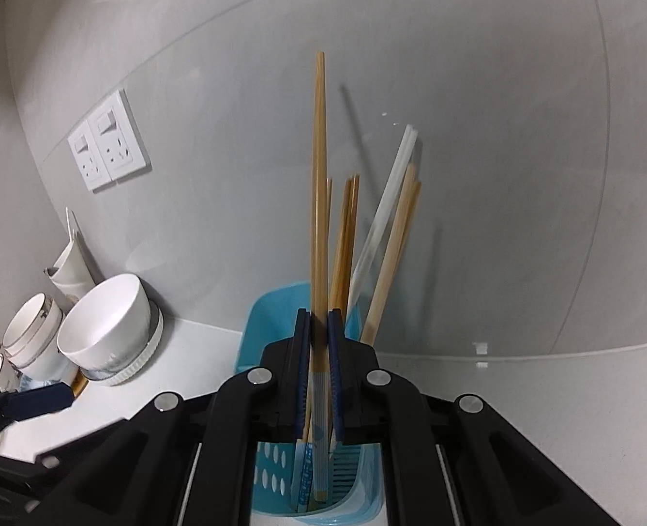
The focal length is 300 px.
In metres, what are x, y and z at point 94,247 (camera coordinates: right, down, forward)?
(-0.401, -0.021, 0.409)

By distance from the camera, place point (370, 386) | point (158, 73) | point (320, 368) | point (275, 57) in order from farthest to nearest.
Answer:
point (158, 73) → point (275, 57) → point (320, 368) → point (370, 386)

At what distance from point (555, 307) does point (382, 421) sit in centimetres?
21.7

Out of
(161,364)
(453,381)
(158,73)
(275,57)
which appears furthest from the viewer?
(161,364)

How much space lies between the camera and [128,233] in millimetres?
333

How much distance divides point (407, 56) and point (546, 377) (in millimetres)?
304

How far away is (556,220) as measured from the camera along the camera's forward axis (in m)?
0.153

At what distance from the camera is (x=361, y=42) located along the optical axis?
13.2 cm

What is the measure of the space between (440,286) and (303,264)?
0.377 feet

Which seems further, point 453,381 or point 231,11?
point 453,381

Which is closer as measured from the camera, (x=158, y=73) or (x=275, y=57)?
(x=275, y=57)

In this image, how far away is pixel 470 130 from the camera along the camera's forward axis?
144 millimetres

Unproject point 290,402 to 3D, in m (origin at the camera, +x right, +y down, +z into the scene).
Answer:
(-0.009, 0.038, 0.075)

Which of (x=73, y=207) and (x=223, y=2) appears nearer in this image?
(x=223, y=2)

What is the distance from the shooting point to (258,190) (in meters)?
0.221

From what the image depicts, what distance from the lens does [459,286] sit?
21.5 cm

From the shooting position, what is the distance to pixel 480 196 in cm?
16.7

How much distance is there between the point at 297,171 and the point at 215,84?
0.090m

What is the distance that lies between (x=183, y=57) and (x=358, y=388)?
0.777 ft

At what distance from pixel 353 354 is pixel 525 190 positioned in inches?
5.88

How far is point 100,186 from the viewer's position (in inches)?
11.80

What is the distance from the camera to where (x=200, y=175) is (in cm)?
23.1

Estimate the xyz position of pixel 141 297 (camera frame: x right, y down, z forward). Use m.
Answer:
(-0.258, 0.051, 0.365)
